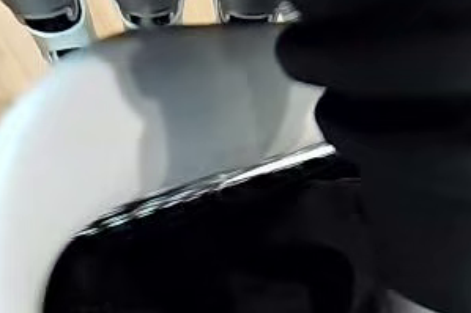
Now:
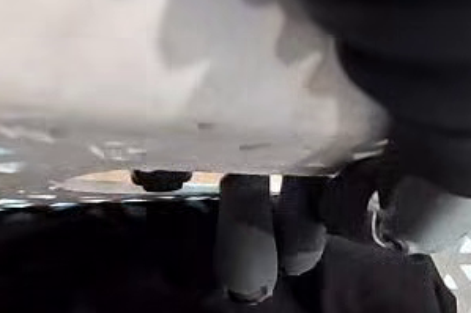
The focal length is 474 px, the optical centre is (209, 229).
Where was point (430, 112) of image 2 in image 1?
on the gripper
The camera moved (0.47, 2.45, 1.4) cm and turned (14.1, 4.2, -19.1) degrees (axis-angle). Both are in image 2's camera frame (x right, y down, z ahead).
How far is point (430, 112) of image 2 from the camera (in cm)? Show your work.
Match in image 1: it moves with the camera, so can't triangulate
Estimated depth ≈ 5.4 cm
